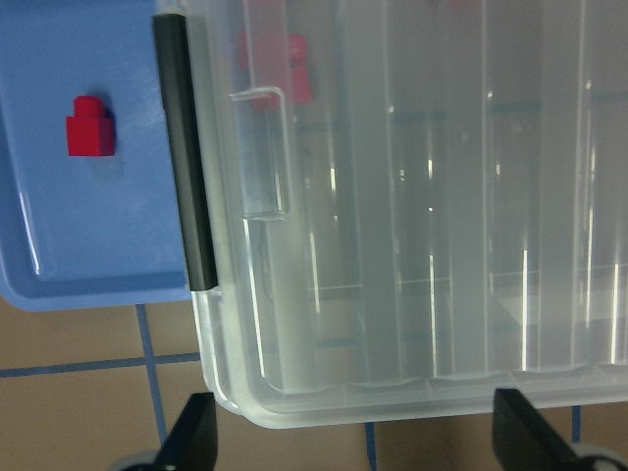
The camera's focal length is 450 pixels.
Need the farther of pixel (74, 42) and the black bar near (184, 158) from the camera.

Pixel (74, 42), I'd say.

Please give distance of the black bar near (184, 158) from pixel (158, 407). In cm, please.

35.8cm or so.

Is pixel (108, 130) nearer than 30cm to the camera or not?

No.

